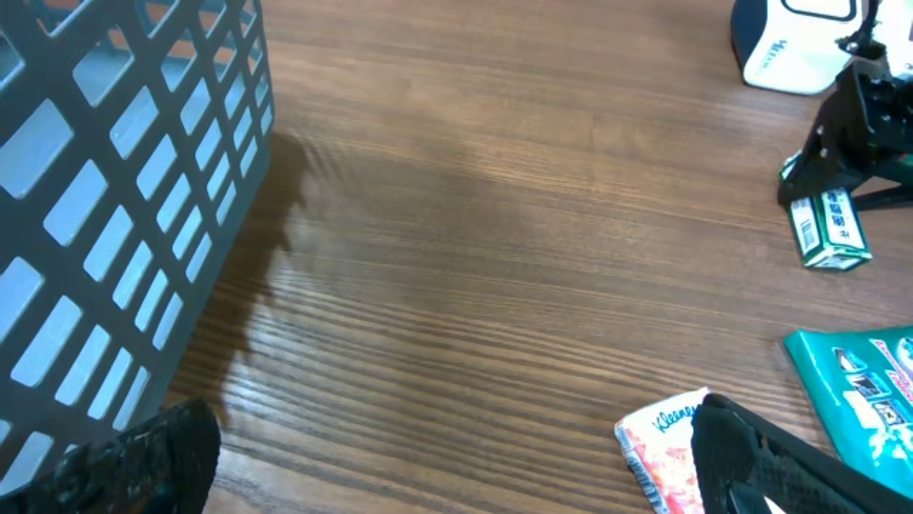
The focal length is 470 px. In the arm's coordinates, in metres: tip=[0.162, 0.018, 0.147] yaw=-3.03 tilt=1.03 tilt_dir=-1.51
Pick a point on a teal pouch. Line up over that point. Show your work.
Teal pouch: pixel (863, 379)
Where the gripper would land: (423, 500)
Offset right in the picture ~ 0.260 m
Offset up in the picture ~ 0.067 m
Picture right, in the arm's axes = (cos(yaw), sin(yaw)) = (cos(-3.03), sin(-3.03)) = (-0.994, -0.111)
Picture up, in the arm's axes = (-sin(yaw), cos(yaw)) = (0.111, -0.994)
Move = offset right * picture right + offset up * picture up = 0.260 * (-0.994, -0.111) + 0.067 * (0.111, -0.994) = (-0.251, -0.095) m
Goal = tip + move = (0.162, 0.018) + (-0.251, -0.095) = (-0.089, -0.077) m
Length of the move = sqrt((-0.251)**2 + (-0.095)**2) = 0.268 m
Already lined up (within 0.02 m)? 0.268 >= 0.02, so no
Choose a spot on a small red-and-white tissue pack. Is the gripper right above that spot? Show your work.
Small red-and-white tissue pack: pixel (664, 443)
Where the gripper would land: (423, 500)
Offset right in the picture ~ 0.120 m
Offset up in the picture ~ 0.026 m
Picture right, in the arm's axes = (cos(yaw), sin(yaw)) = (cos(-3.03), sin(-3.03)) = (-0.994, -0.111)
Picture up, in the arm's axes = (-sin(yaw), cos(yaw)) = (0.111, -0.994)
Move = offset right * picture right + offset up * picture up = 0.120 * (-0.994, -0.111) + 0.026 * (0.111, -0.994) = (-0.116, -0.039) m
Goal = tip + move = (0.162, 0.018) + (-0.116, -0.039) = (0.046, -0.021) m
Length of the move = sqrt((-0.116)**2 + (-0.039)**2) = 0.122 m
Lined up (within 0.02 m)? 0.122 >= 0.02, so no
